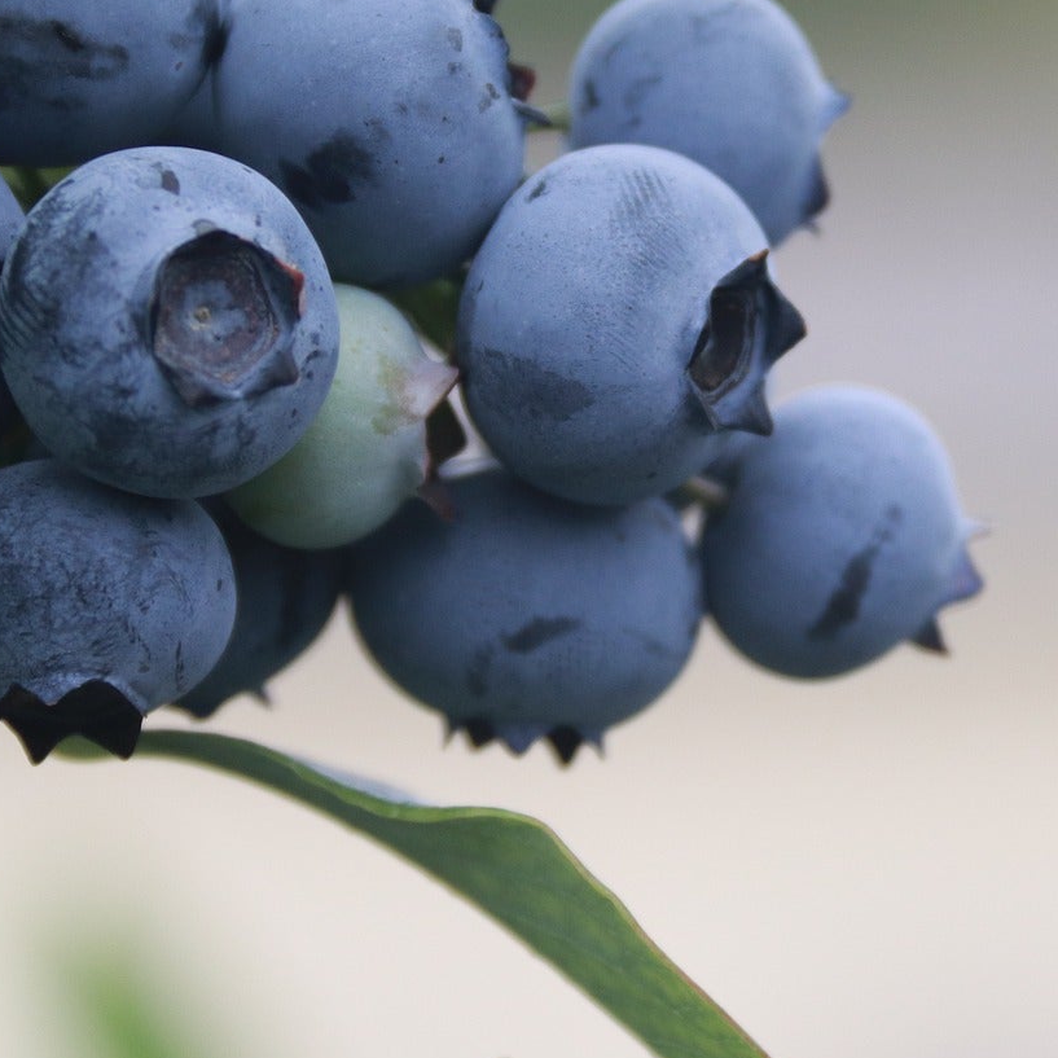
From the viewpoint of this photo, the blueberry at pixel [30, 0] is 137 millimetres away.
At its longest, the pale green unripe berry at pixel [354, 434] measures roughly 11 millimetres.
